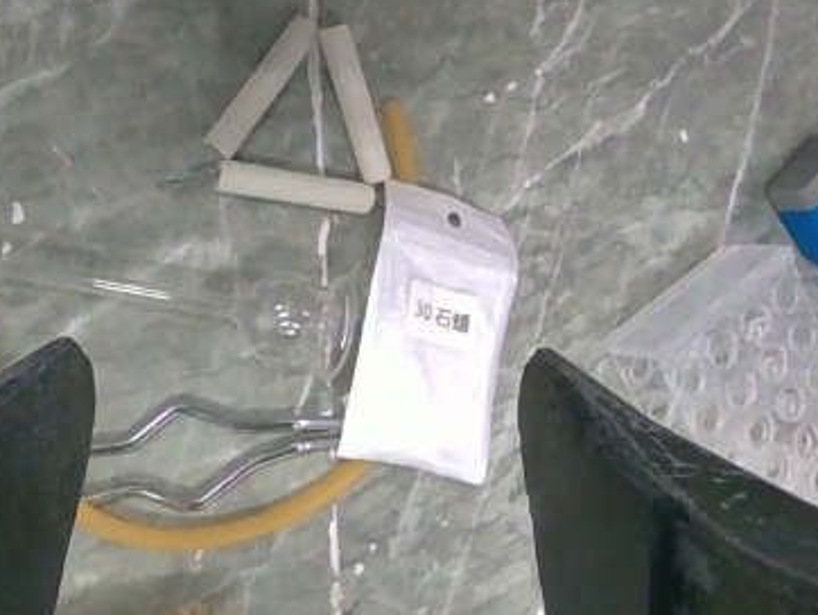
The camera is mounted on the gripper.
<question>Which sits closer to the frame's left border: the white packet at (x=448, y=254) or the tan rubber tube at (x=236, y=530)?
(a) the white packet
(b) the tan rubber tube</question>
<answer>b</answer>
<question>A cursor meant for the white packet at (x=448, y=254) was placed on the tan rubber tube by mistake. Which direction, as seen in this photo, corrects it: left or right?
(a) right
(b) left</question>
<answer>a</answer>
